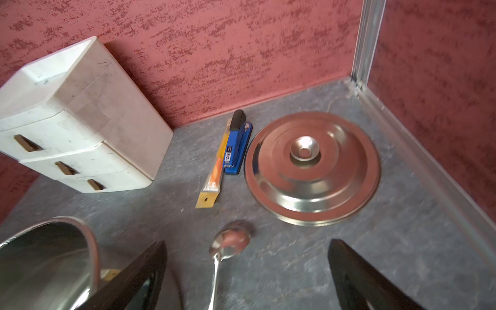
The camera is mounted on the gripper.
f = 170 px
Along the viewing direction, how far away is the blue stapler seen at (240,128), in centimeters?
41.5cm
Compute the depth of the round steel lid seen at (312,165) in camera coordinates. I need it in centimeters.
33.9cm
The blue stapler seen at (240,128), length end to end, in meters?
0.146m
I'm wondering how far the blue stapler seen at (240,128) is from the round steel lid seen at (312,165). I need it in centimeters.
17.9cm
